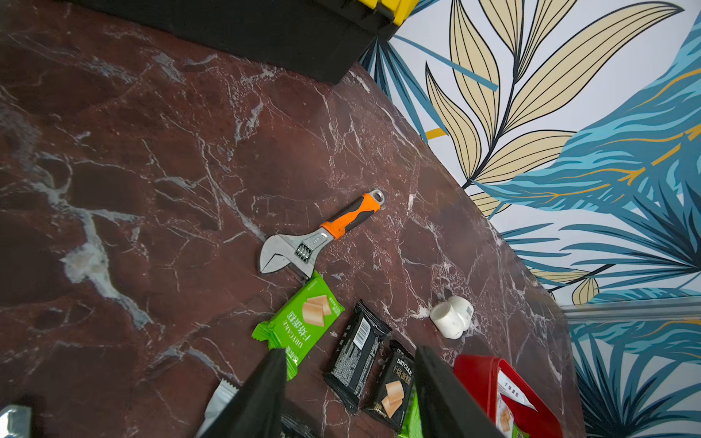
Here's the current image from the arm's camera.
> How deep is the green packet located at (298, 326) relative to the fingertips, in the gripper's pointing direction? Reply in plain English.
9.7 cm ahead.
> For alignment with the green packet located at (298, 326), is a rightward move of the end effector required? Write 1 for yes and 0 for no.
0
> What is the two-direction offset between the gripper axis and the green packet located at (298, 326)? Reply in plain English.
The gripper should go 4.7 cm to the left and 9.6 cm down.
